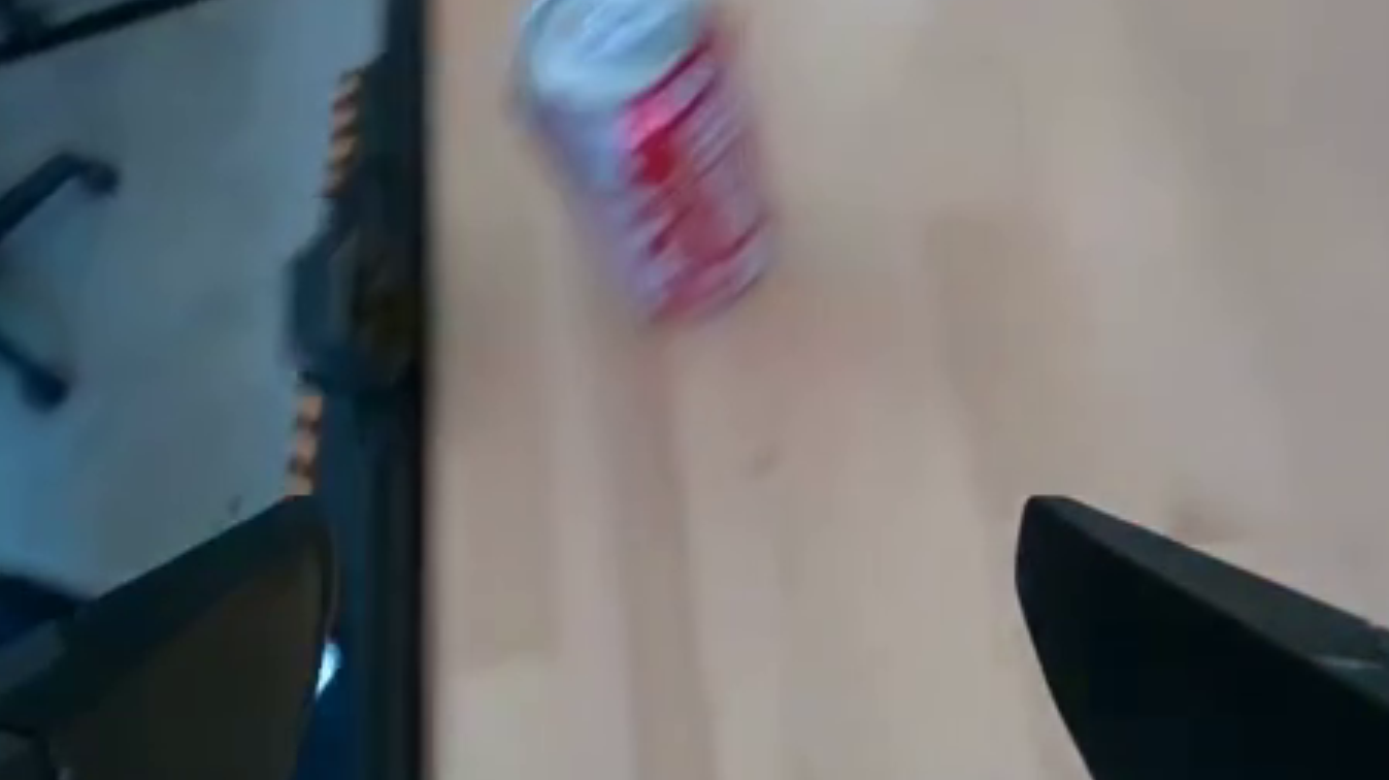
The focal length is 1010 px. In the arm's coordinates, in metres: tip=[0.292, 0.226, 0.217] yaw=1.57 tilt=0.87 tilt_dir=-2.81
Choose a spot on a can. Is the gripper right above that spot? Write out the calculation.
Can: pixel (632, 103)
Spot straight below the gripper: (898, 755)
Offset right in the picture ≈ -0.038 m
Offset up in the picture ≈ 0.155 m
Picture right, in the arm's axes = (cos(yaw), sin(yaw)) = (cos(1.57), sin(1.57)) = (0.001, 1.000)
Picture up, in the arm's axes = (-sin(yaw), cos(yaw)) = (-1.000, 0.001)
Move = offset right × picture right + offset up × picture up = -0.038 × (0.001, 1.000) + 0.155 × (-1.000, 0.001) = (-0.155, -0.038) m
Goal = tip + move = (0.292, 0.226) + (-0.155, -0.038) = (0.137, 0.188) m
Length of the move = √((-0.155)² + (-0.038)²) = 0.160 m
Lined up (within 0.02 m)? 0.160 ≥ 0.02, so no
